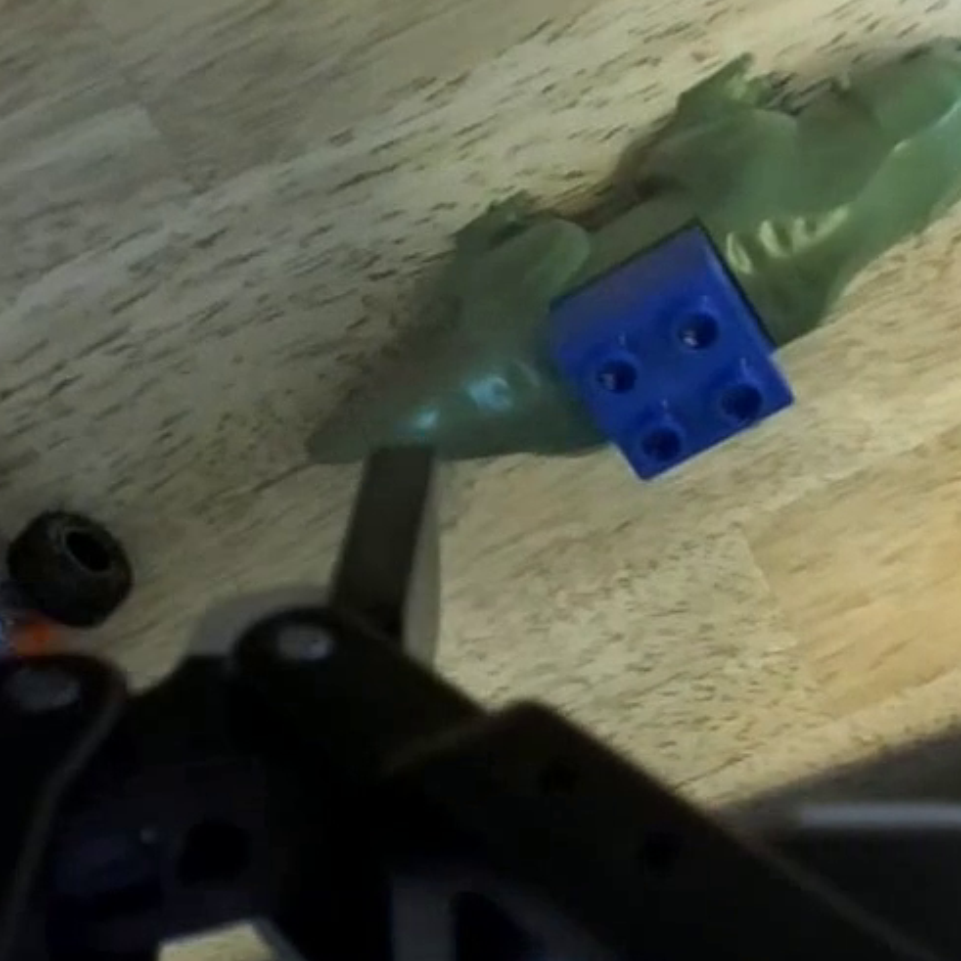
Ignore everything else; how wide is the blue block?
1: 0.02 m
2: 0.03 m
2
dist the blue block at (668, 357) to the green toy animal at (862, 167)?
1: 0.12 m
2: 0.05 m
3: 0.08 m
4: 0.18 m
2
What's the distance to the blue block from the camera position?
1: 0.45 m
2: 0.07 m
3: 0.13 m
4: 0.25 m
4
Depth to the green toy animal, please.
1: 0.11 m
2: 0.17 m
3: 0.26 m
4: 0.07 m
3
